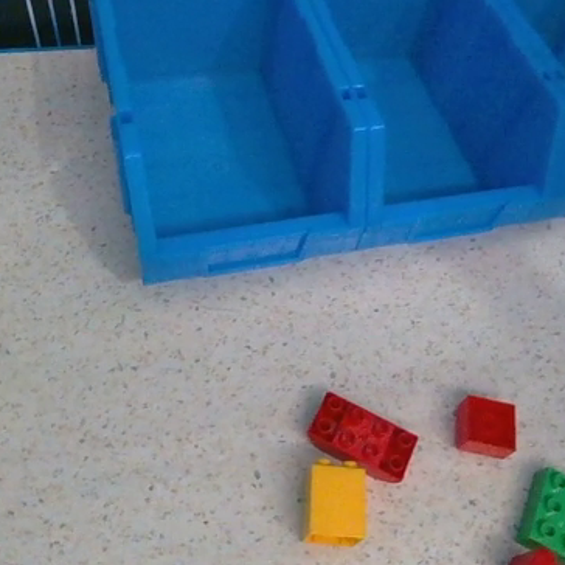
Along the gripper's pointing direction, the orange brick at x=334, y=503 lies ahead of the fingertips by 18.0 cm.
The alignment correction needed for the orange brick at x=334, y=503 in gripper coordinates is 3.3 cm to the right and 19.2 cm down.
